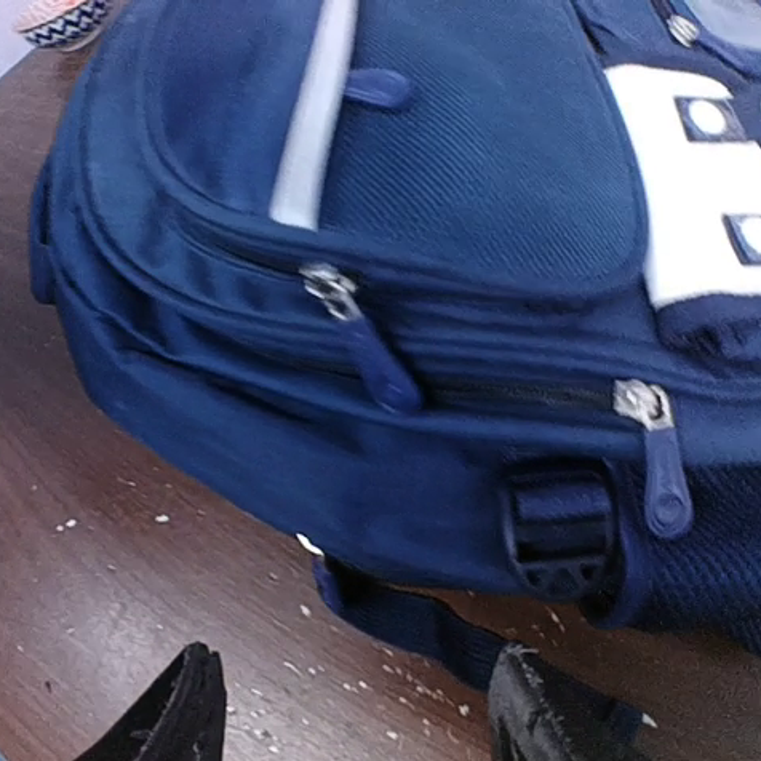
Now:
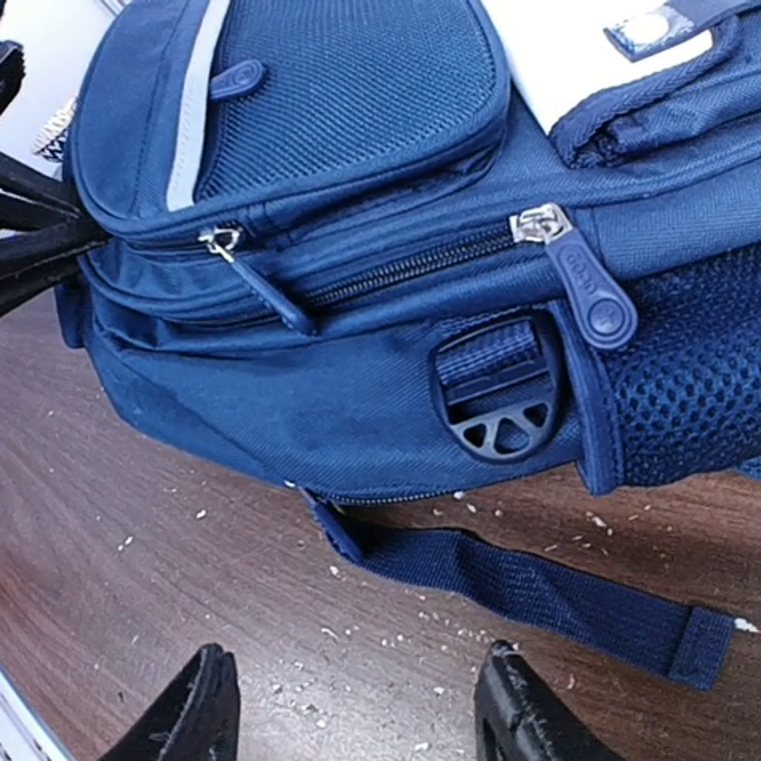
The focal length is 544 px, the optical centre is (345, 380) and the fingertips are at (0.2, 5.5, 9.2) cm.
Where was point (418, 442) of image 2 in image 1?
[468, 557]
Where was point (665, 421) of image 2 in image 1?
[682, 602]
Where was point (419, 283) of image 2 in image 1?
[517, 409]
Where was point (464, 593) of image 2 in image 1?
[432, 658]
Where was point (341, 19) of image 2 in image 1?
[493, 76]
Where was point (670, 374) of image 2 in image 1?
[692, 562]
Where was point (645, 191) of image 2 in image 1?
[720, 395]
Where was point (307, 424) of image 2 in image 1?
[356, 501]
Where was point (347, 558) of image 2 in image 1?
[327, 609]
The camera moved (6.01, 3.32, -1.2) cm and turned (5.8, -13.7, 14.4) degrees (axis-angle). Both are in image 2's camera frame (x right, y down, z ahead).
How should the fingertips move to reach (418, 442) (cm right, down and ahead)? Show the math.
In image 1: (468, 557)
Lens distortion: small
Corrected for the turn = (468, 557) rotated by (-5.8, 13.7, -14.4) degrees = (678, 582)
Shift in x = 678 - 418 = 260 px
Pixels from centre = 678 - 345 = 333 px
Depth = (focal length · move right - pixels from centre · move ahead) / shift = (544 · 6.01 - 333 · (-1.2)) / 260 = (3269.44 - (-399.6)) / 260 = 3669.04 / 260 = 14.1 cm
Right of the camera = (x - centre x) · depth / focal length = (418 - 345) · 14.1 / 544 = 1.9 cm
Down from the camera = (y - centre y) · depth / focal length = (442 - 380) · 14.1 / 544 = 1.6 cm
From the fingertips = (right, down, depth) - fingertips = (1.9, 1.6, 14.1) - (0.2, 5.5, 9.2) = (1.7, -3.9, 4.9) cm
If I closed now, would that point be between the fingertips? no
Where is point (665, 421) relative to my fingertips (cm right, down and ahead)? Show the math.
In image 1: (682, 602)
Lens distortion: too large to triangulate
Depth ≈ 9.7 cm
Right of the camera ≈ 6.5 cm
Down from the camera ≈ 0.8 cm
From the fingertips = (right, down, depth) - fingertips = (6.5, 0.8, 9.7) - (0.2, 5.5, 9.2) = (6.3, -4.7, 0.5) cm
If I closed now, would that point be between the fingertips? no
